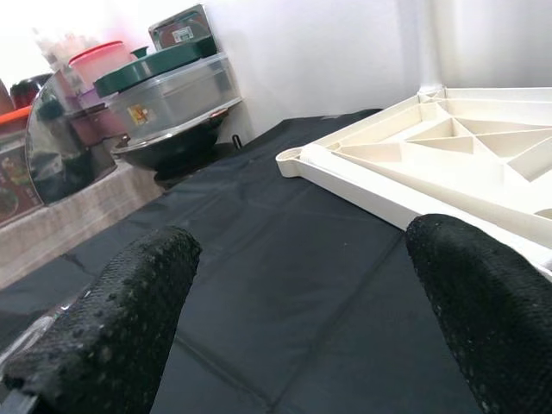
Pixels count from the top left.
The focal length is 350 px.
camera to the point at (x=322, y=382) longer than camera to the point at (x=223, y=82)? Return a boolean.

false

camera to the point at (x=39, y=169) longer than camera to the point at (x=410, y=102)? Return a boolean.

true

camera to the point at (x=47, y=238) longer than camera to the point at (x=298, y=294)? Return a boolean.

true

